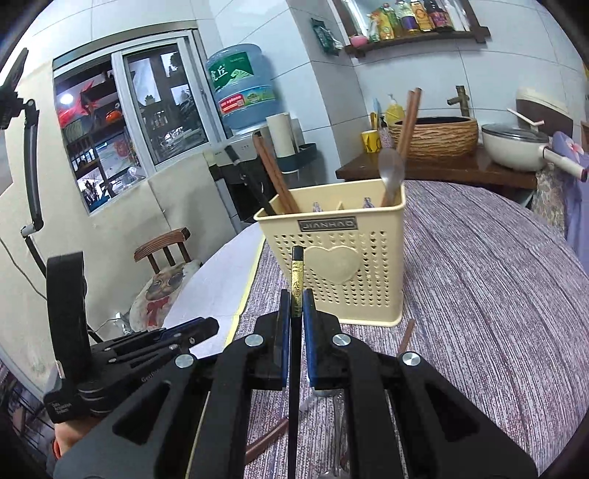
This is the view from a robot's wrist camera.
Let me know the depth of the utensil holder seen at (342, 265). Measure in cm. 21.1 centimeters.
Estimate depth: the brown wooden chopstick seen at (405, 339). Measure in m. 0.213 meters.
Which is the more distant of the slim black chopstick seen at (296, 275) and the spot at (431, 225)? The spot at (431, 225).
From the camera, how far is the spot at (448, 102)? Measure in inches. 26.1 inches.
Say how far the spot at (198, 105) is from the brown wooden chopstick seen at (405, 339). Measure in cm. 121.5 centimeters.
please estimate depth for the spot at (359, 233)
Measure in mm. 185 millimeters.
